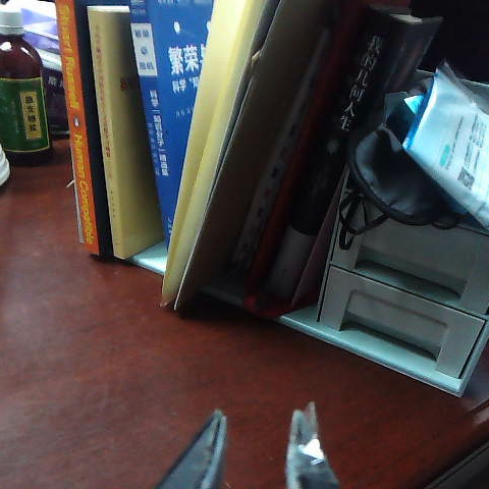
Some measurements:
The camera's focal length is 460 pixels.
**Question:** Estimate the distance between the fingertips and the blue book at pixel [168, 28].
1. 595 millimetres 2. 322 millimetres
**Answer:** 2.

